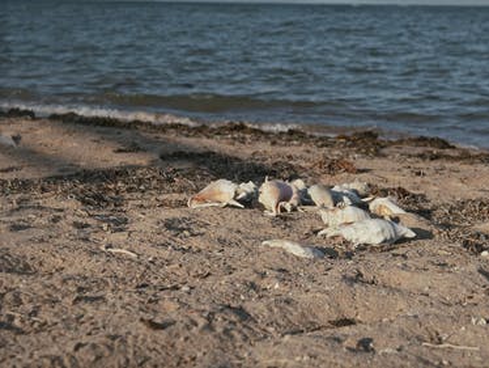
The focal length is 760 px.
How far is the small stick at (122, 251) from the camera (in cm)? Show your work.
Endpoints: (101, 247), (138, 255)
Real size ~ 20.8 cm
Apparent size = sqrt((138 - 101)**2 + (255 - 247)**2) = 38 px
Distance from the camera = focal length * real size / apparent size = 760 * 20.8 / 38 = 416.0 cm
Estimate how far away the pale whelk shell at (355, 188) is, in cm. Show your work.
Endpoints: (337, 184), (367, 196)
Real size ~ 25.2 cm
Apparent size = sqrt((367 - 337)**2 + (196 - 184)**2) = 32 px
Distance from the camera = focal length * real size / apparent size = 760 * 25.2 / 32 = 598.5 cm
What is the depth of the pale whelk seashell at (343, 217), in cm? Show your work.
Endpoints: (320, 218), (369, 213)
Real size ~ 32.0 cm
Apparent size = sqrt((369 - 320)**2 + (218 - 213)**2) = 49 px
Distance from the camera = focal length * real size / apparent size = 760 * 32.0 / 49 = 496.3 cm
